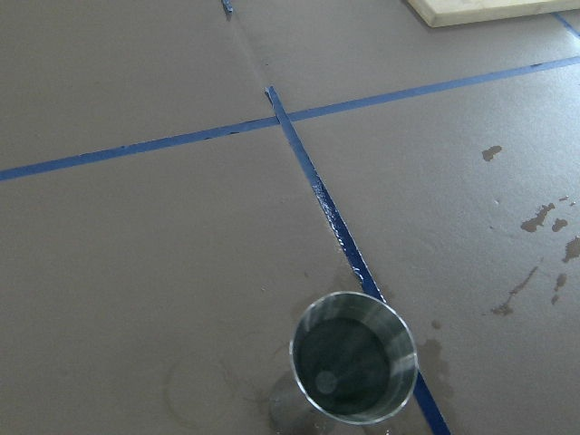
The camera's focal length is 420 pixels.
1. Estimate the distance between the camera and pixel [24, 242]. Give it in inches. Leave out the unit.
11.2
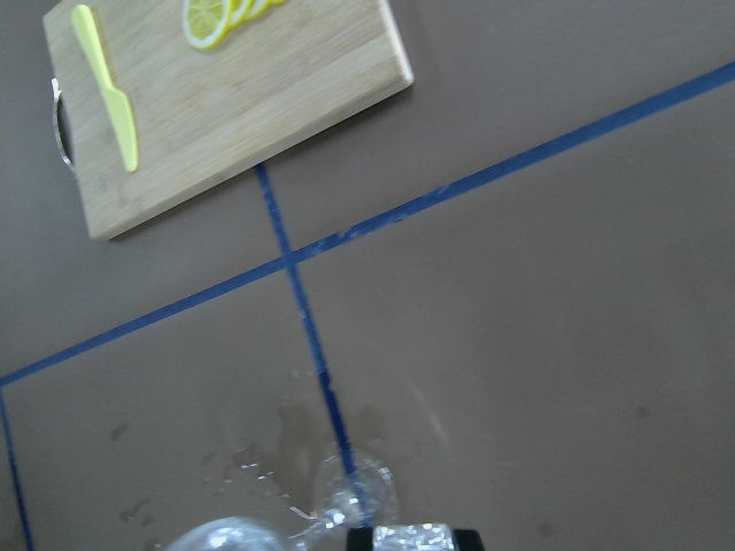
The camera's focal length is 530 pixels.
2. Estimate the distance between the camera and pixel [674, 472]. Give it in inches. Leave out the unit.
12.0
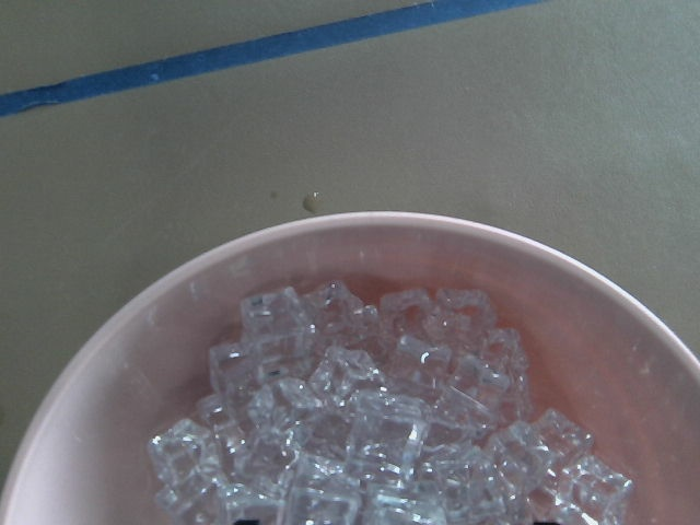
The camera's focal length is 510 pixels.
3. Estimate the distance between the camera and pixel [290, 71]. Give it in inches. Leave out the unit.
9.0
